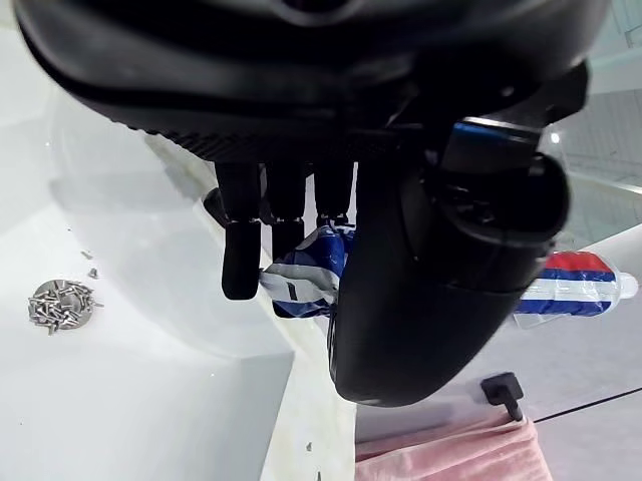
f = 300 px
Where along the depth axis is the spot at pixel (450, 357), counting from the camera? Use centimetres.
Approx. 6.7 centimetres.
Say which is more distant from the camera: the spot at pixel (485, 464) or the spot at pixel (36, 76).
The spot at pixel (485, 464).
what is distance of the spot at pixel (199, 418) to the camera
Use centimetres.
Approx. 36.1 centimetres.
